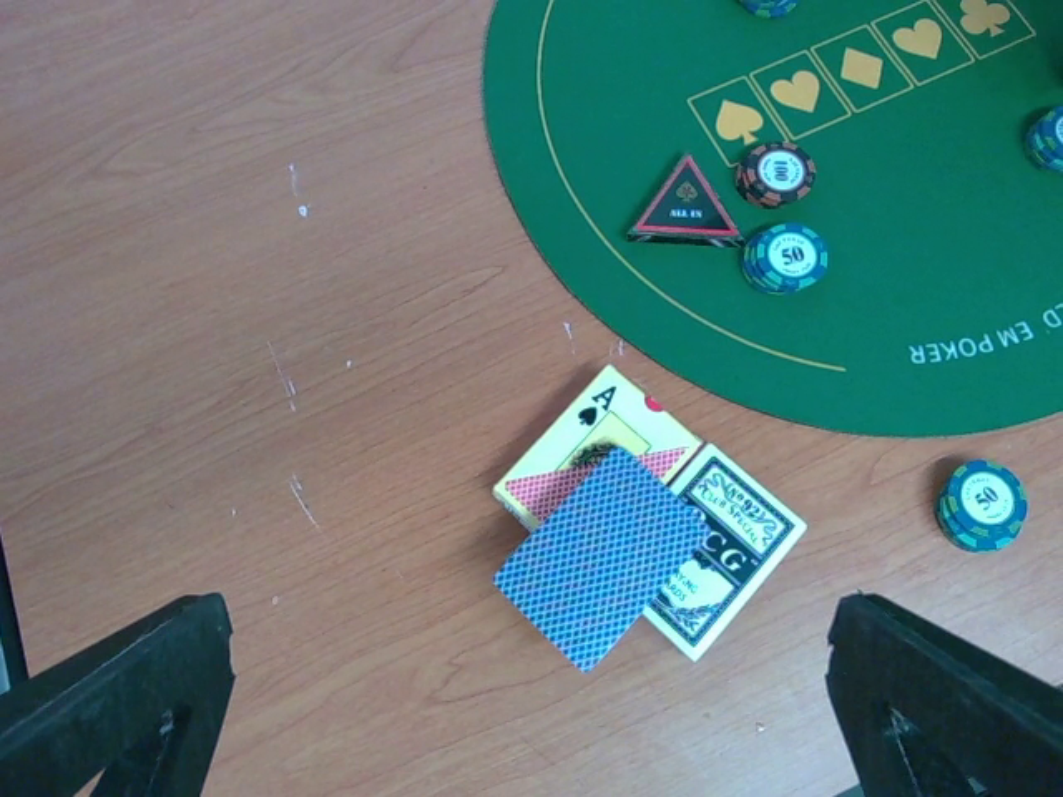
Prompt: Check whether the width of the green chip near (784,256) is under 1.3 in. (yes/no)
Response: no

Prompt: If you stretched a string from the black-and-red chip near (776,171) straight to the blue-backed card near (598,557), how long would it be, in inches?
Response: My estimate is 9.8 in.

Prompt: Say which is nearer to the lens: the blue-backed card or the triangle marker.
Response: Should be the blue-backed card.

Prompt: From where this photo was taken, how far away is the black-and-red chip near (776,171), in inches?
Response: It's roughly 15.0 in from the lens.

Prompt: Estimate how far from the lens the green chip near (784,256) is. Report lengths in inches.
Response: Its depth is about 14.5 in.

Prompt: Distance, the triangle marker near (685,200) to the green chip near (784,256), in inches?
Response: Looks like 2.6 in.

